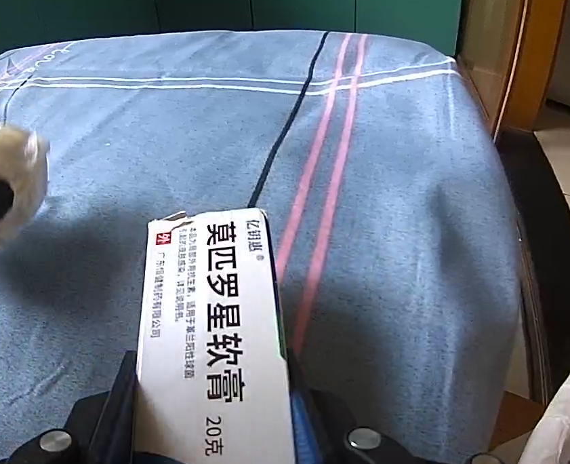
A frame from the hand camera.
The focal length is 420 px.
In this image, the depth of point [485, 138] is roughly 21.0 cm.
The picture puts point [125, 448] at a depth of 7.9 cm.
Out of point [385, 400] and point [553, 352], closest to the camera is point [385, 400].
